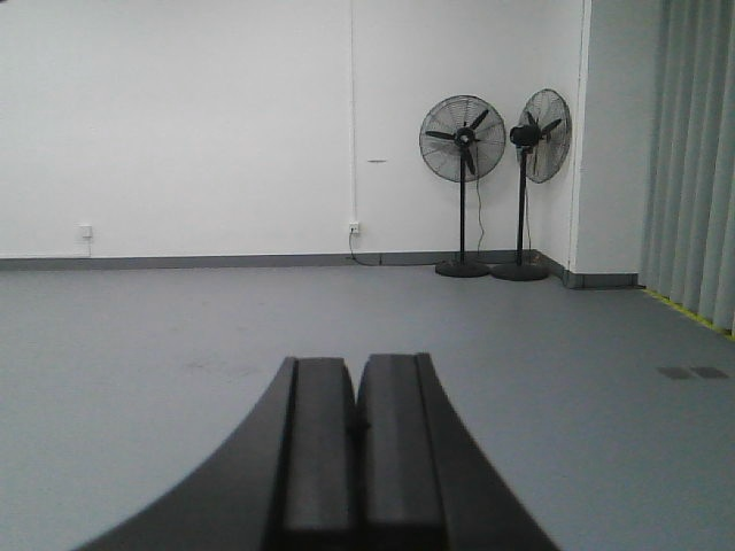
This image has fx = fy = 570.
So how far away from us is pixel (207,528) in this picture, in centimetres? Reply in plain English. The range from the camera to pixel (207,528) is 7.2cm.
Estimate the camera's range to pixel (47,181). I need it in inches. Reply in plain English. The depth of pixel (47,181) is 167.8in.
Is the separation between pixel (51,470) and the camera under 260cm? yes
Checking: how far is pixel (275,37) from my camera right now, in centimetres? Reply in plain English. The z-distance from the camera to pixel (275,37) is 402.9cm.
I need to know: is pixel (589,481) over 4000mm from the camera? no
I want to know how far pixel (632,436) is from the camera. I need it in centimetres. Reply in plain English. Pixel (632,436) lies at roughly 187.4cm from the camera.
